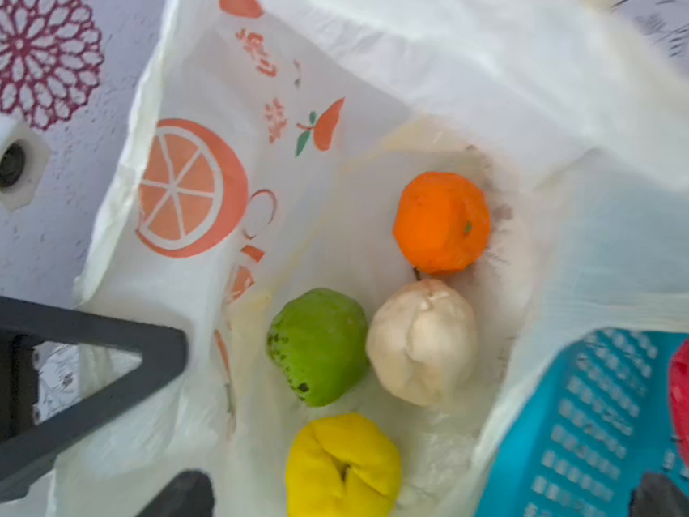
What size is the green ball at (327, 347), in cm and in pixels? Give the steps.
True size ≈ 6.8 cm
Edge pixels: (292, 299), (354, 385)
Size in the image = √((354 - 292)² + (385 - 299)²) = 106 px
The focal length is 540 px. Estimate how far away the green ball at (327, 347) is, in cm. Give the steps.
Distance = focal length · true size / size in the image = 540 · 6.8 / 106 = 34.6 cm
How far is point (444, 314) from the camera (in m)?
0.328
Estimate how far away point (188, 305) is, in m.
0.219
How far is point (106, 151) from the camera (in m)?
0.654
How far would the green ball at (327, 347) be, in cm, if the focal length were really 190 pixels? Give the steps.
Distance = focal length · true size / size in the image = 190 · 6.8 / 106 = 12.2 cm
